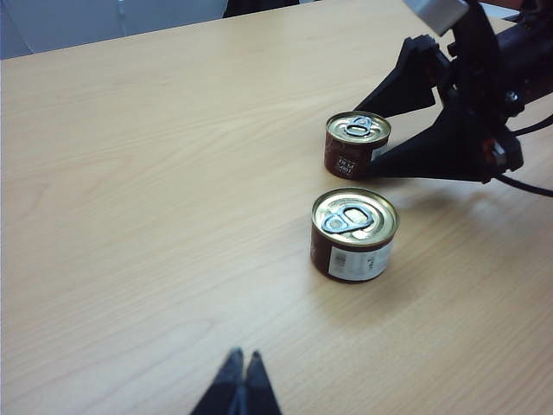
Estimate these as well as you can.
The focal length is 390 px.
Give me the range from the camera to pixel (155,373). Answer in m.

0.21 m

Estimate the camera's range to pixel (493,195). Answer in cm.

32 cm

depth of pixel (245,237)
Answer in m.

0.29 m

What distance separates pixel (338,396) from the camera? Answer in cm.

20 cm

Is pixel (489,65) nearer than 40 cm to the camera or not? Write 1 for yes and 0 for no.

1

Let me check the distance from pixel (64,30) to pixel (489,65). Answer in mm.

1830 mm

